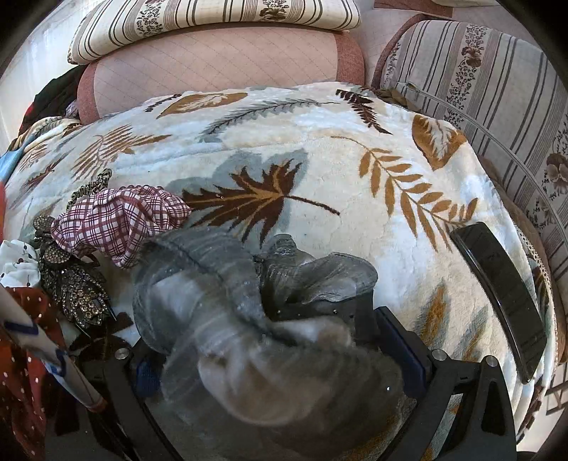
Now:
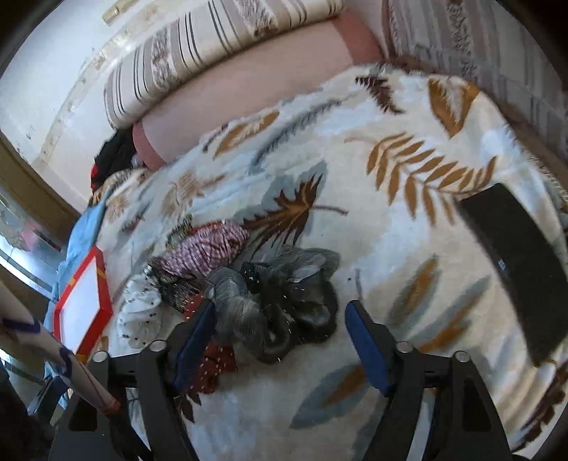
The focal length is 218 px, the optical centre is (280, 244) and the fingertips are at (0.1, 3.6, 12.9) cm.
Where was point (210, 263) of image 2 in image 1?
[131, 241]
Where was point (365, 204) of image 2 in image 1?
[360, 208]
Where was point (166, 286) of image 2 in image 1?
[50, 268]
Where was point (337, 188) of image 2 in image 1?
[323, 183]
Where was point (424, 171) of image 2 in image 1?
[415, 192]
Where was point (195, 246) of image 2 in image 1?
[111, 204]
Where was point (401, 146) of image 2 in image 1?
[391, 162]
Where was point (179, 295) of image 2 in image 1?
[68, 290]
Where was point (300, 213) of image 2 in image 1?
[270, 200]
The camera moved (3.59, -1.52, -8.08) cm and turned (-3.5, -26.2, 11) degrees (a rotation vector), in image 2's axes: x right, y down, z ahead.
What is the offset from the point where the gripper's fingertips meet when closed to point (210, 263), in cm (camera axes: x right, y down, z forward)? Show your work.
Match in image 1: (131, 241)
Lens distortion: too large to triangulate
Depth ≈ 18.3 cm
Right of the camera ≈ -6.1 cm
Down from the camera ≈ 1.6 cm
Offset = (right, down, depth) - fingertips = (-6.1, 1.6, 18.3) - (0.1, 3.6, 12.9) = (-6.2, -2.0, 5.4) cm
Would the fingertips close on that exact spot? no
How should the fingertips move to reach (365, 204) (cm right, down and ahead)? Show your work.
Match in image 1: (360, 208)
Lens distortion: small
With the camera's turn undone = (360, 208) rotated by (3.5, 26.2, -11) degrees = (496, 147)
Disparity in x = 496 - 365 = 131 px
Pixels from centre = 496 - 280 = 216 px
Depth = (focal length * move right - pixels from centre * move ahead) / disparity = (218 * 3.59 - 216 * (-8.08)) / 131 = (782.62 - (-1745.28)) / 131 = 2527.9 / 131 = 19.3 cm
Right of the camera ≈ 8.0 cm
Down from the camera ≈ -3.8 cm
Offset = (right, down, depth) - fingertips = (8.0, -3.8, 19.3) - (0.1, 3.6, 12.9) = (7.9, -7.4, 6.4) cm
Would the fingertips close on that exact spot? no
